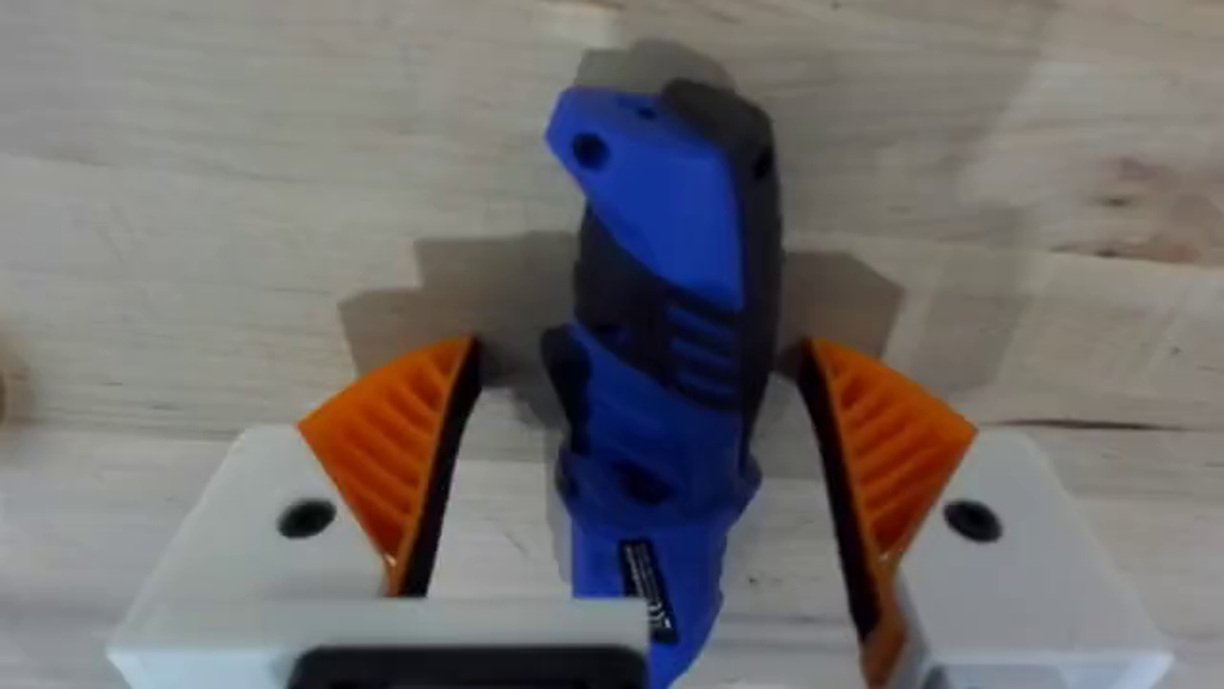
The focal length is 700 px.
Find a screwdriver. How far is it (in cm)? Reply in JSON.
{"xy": [660, 385], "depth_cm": 16.4}
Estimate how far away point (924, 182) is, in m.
0.178
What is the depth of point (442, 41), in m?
0.156
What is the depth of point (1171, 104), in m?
0.168
